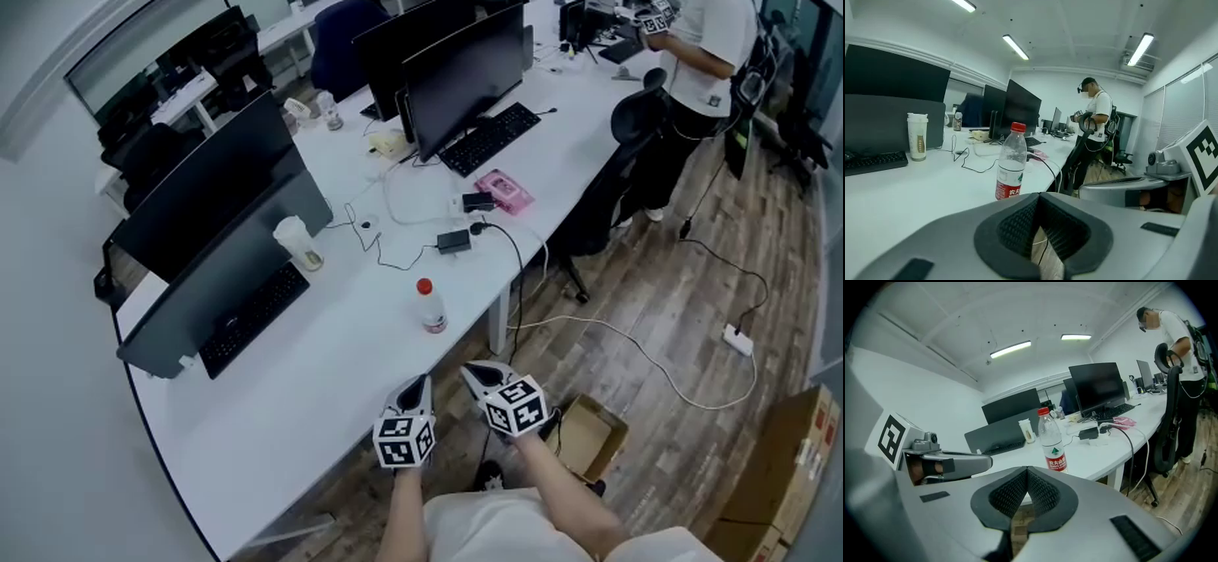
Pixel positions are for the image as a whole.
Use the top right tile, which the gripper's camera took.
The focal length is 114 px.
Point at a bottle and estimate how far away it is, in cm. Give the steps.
Pixel: (1009, 166)
Edges: (999, 159), (1024, 164)
Size in pixels = √((1024 - 999)² + (164 - 159)²) = 25 px
Real size ≈ 5.8 cm
Distance = focal length × real size / size in pixels = 114 × 5.8 / 25 = 26.4 cm
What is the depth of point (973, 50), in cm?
249.5
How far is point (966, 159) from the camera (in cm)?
50.3
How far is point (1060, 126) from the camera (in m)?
3.055
